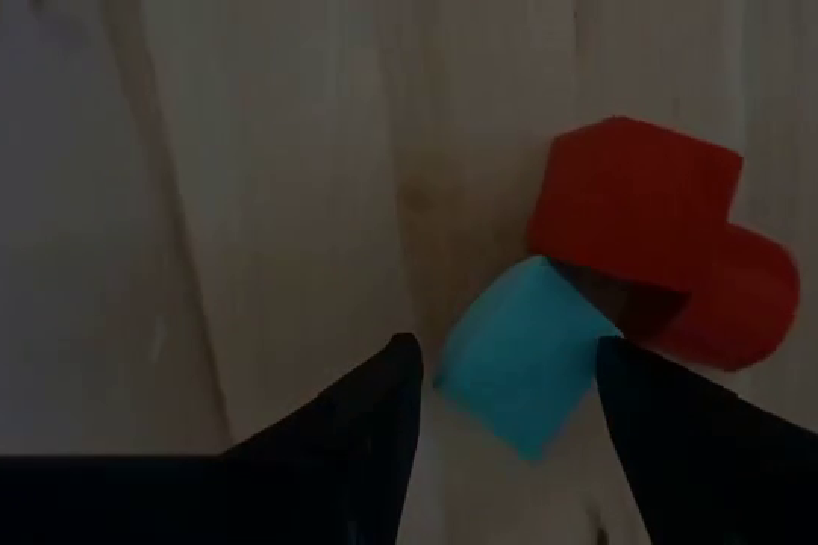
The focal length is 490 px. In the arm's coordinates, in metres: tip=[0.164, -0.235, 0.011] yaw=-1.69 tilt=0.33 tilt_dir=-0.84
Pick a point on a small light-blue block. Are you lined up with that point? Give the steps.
Small light-blue block: pixel (518, 353)
Going straight down, the gripper lands at: (518, 363)
Gap right in the picture ≈ -0.002 m
Gap up in the picture ≈ 0.004 m
Picture right, in the arm's axes = (cos(yaw), sin(yaw)) = (cos(-1.69), sin(-1.69)) = (-0.119, -0.993)
Picture up, in the arm's axes = (-sin(yaw), cos(yaw)) = (0.993, -0.119)
Move = gap right · picture right + gap up · picture up = -0.002 · (-0.119, -0.993) + 0.004 · (0.993, -0.119) = (0.004, 0.002) m
Goal = tip + move = (0.164, -0.235) + (0.004, 0.002) = (0.168, -0.233) m
Length of the move = √(0.004² + 0.002²) = 0.004 m
Lined up (within 0.02 m)? 0.004 < 0.02, so yes
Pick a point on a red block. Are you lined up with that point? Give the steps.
Red block: pixel (636, 203)
Going straight down, the gripper lands at: (518, 363)
Gap right in the picture ≈ 0.020 m
Gap up in the picture ≈ 0.035 m
Picture right, in the arm's axes = (cos(yaw), sin(yaw)) = (cos(-1.69), sin(-1.69)) = (-0.119, -0.993)
Picture up, in the arm's axes = (-sin(yaw), cos(yaw)) = (0.993, -0.119)
Move = gap right · picture right + gap up · picture up = 0.020 · (-0.119, -0.993) + 0.035 · (0.993, -0.119) = (0.032, -0.024) m
Goal = tip + move = (0.164, -0.235) + (0.032, -0.024) = (0.196, -0.259) m
Length of the move = √(0.032² + (-0.024)²) = 0.040 m
Lined up (within 0.02 m)? 0.040 ≥ 0.02, so no
